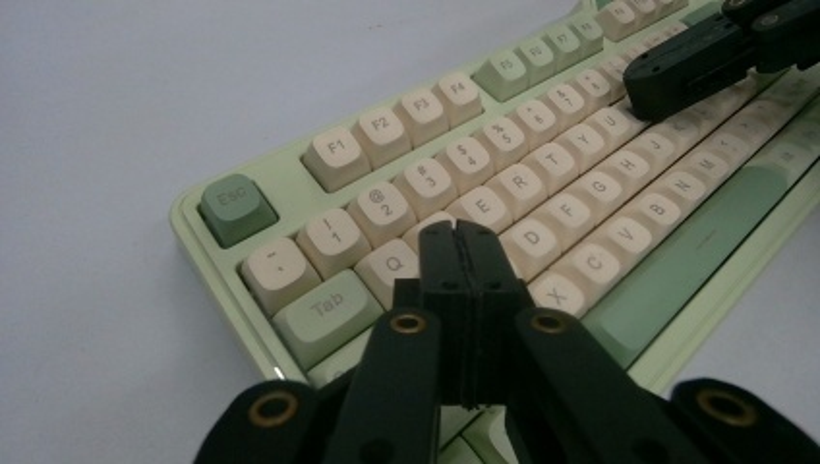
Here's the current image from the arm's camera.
In reality, the green Esc key is 0.017 m wide.
The vector from the keyboard near x=641, y=213 to the green Esc key near x=236, y=211 has a length of 0.136 m.
